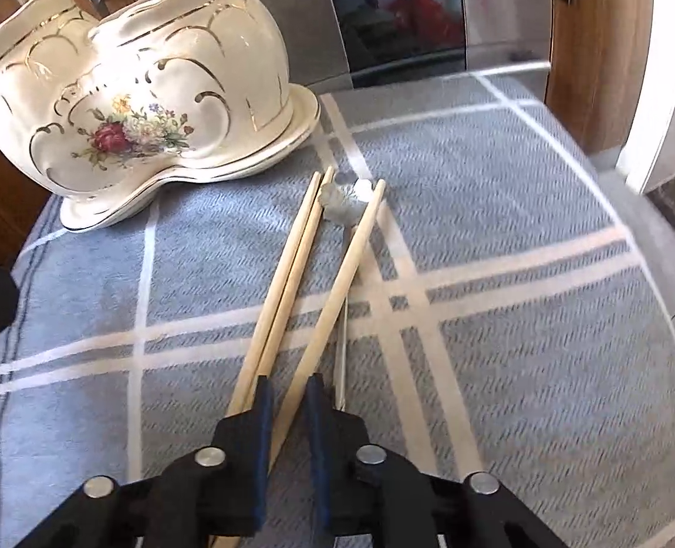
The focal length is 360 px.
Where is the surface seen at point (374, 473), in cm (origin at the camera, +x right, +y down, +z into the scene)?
(0.9, 4.4, 7.1)

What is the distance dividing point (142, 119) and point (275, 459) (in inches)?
6.26

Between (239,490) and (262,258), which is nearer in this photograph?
(239,490)

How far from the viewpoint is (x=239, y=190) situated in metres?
0.190

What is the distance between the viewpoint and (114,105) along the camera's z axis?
13.5cm

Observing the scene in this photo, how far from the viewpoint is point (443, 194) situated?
17.0 cm

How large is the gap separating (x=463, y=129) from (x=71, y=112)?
0.691 ft

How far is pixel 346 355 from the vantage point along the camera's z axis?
0.132m

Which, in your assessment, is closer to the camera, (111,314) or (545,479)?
(545,479)

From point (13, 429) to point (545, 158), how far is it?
13.45 inches

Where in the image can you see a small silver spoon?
(341,203)

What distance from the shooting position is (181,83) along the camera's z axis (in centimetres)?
12.9

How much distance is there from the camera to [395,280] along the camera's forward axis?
0.147 metres

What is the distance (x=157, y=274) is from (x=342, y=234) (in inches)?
3.89

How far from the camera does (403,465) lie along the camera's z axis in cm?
7.5

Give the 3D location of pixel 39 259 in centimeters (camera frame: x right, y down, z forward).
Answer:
(-22.7, -1.6, 20.9)

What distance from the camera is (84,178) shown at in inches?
6.22

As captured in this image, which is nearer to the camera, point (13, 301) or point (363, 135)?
point (13, 301)
